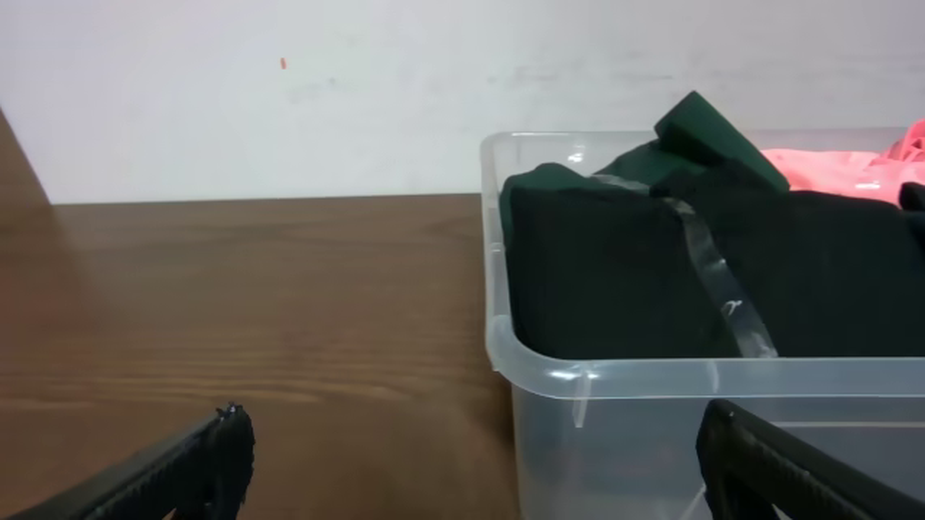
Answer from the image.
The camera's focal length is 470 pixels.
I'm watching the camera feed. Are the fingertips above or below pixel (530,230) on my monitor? Below.
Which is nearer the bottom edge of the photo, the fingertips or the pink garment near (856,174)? The fingertips.
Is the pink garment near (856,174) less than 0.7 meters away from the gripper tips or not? Yes.
